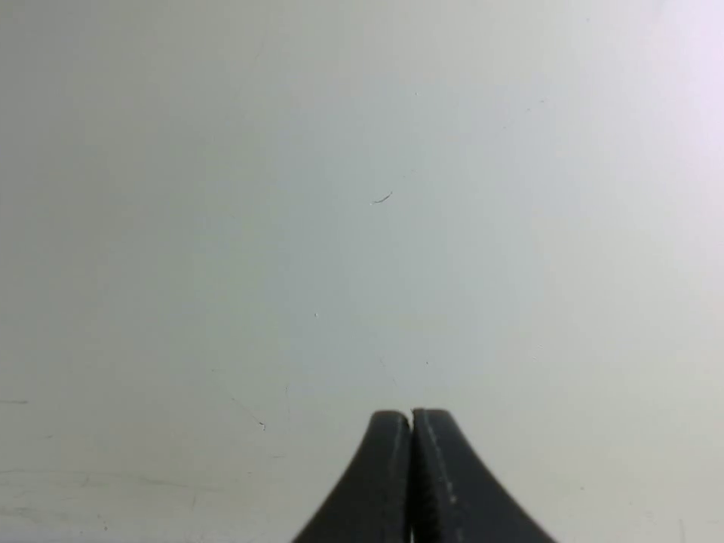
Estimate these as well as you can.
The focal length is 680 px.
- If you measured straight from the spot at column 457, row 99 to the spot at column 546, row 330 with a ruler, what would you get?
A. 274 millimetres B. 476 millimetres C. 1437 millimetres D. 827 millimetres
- A. 274 millimetres
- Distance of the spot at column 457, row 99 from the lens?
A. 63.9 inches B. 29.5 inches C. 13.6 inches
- B. 29.5 inches
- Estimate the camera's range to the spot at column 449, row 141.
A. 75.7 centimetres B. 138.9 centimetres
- A. 75.7 centimetres
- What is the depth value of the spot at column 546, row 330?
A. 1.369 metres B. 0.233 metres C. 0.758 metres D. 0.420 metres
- C. 0.758 metres
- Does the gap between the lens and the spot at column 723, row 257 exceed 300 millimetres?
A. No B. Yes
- B. Yes
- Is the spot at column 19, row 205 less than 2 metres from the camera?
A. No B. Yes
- B. Yes
